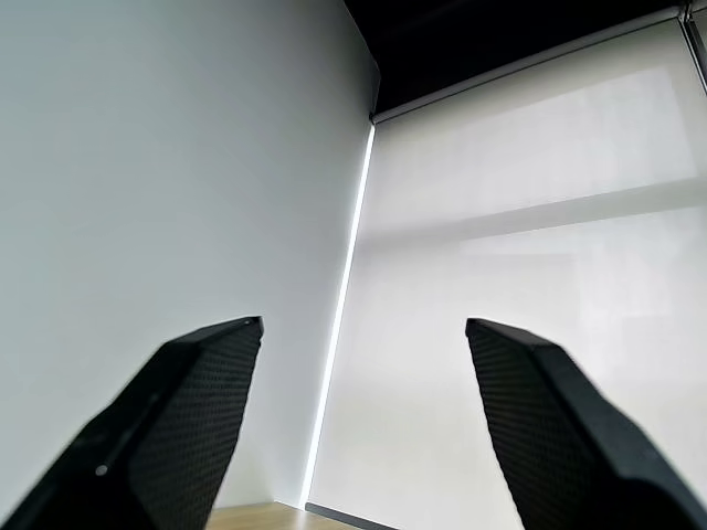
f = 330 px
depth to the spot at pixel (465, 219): 100.9cm
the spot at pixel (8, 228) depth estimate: 45.4cm
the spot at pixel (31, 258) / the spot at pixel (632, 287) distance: 113.1cm
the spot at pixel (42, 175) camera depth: 49.0cm
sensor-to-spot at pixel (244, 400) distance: 9.1cm
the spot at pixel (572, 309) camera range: 80.3cm
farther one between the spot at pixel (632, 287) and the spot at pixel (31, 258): the spot at pixel (632, 287)
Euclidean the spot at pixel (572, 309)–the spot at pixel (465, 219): 38.2cm
